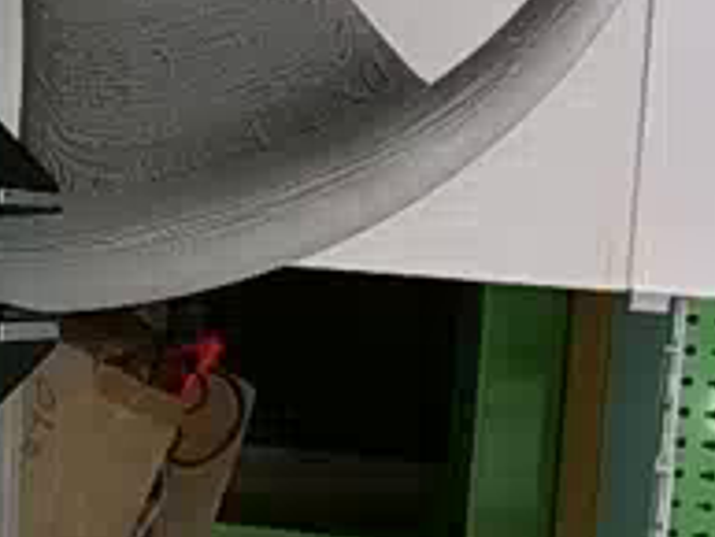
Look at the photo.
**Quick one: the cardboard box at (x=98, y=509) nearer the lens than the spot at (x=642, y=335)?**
No.

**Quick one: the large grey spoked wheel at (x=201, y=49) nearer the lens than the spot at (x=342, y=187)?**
No.

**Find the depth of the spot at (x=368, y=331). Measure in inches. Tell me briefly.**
The distance between the lens and the spot at (x=368, y=331) is 53.3 inches.

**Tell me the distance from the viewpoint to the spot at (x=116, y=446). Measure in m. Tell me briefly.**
The camera sees the spot at (x=116, y=446) at a depth of 0.775 meters.

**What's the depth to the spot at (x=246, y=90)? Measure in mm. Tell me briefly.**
The camera sees the spot at (x=246, y=90) at a depth of 153 millimeters.

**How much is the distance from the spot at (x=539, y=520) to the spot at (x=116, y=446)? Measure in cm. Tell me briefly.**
The spot at (x=539, y=520) and the spot at (x=116, y=446) sit about 42.1 centimeters from each other.

